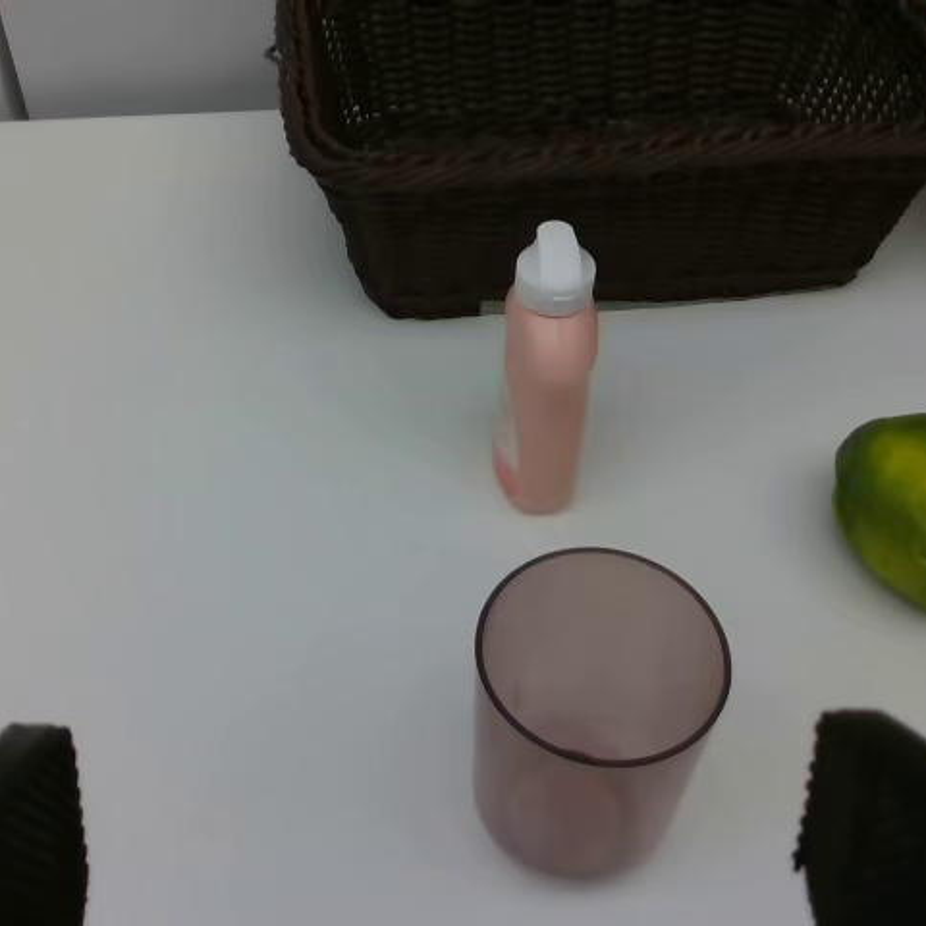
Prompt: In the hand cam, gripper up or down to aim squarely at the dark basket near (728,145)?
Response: Up.

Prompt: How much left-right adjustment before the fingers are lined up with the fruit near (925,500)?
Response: Right by 0.178 m.

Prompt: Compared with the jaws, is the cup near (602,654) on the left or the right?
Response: Right.

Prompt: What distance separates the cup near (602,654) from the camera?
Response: 0.369 m.

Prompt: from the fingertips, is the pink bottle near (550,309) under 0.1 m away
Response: No.

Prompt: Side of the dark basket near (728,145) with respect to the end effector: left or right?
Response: Right.

